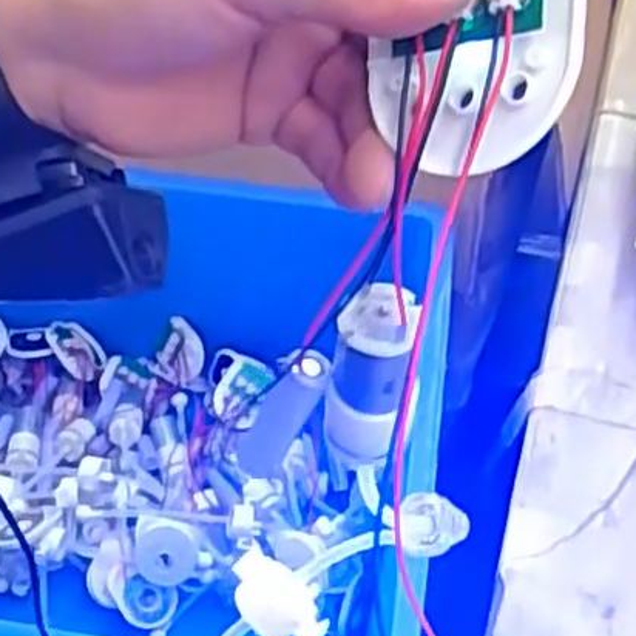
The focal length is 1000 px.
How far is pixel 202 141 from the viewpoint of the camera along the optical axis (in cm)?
27.2

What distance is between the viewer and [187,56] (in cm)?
23.3

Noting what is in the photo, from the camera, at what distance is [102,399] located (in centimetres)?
86.7

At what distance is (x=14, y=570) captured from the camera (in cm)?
77.4

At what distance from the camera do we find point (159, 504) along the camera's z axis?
0.78 m

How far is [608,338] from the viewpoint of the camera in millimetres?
722

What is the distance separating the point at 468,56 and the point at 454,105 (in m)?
0.01

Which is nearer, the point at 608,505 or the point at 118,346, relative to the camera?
the point at 608,505

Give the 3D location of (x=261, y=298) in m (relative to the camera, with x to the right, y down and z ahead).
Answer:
(-0.051, -0.015, 0.887)

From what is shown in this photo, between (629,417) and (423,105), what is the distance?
49.4 cm

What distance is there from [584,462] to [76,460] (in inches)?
16.06

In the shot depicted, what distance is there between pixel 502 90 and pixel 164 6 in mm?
74

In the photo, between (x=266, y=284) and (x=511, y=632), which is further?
(x=266, y=284)

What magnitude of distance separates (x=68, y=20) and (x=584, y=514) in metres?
0.49

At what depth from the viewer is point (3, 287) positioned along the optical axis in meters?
0.28

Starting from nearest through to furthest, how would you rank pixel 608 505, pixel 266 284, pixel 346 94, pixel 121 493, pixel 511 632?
pixel 346 94
pixel 511 632
pixel 608 505
pixel 121 493
pixel 266 284

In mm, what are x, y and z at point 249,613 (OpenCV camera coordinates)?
(-26, 110, 363)

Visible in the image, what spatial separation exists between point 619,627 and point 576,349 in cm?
20.4

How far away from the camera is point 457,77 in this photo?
0.749 feet

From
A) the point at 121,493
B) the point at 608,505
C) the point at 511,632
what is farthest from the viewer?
the point at 121,493

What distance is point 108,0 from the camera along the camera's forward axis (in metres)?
0.23

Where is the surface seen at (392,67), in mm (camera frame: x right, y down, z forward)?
(16, -56, 237)

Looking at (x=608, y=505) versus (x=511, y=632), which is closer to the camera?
(x=511, y=632)
